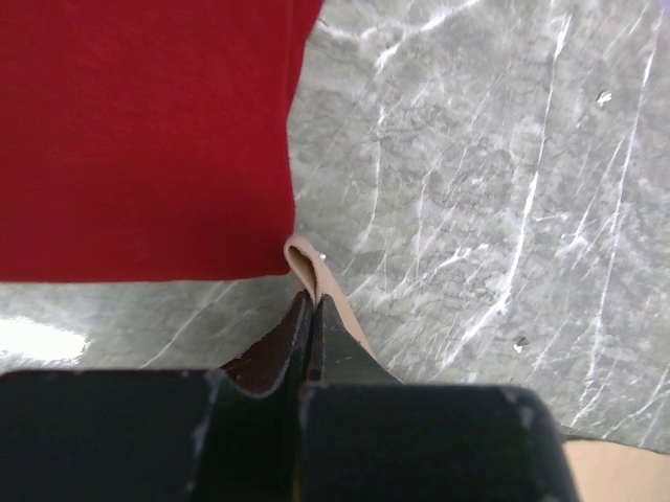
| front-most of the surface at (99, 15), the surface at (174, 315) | The surface at (99, 15) |
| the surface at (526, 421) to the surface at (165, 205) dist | 0.136 m |
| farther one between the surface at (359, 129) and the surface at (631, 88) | The surface at (631, 88) |
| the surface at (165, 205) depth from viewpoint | 0.142 m |
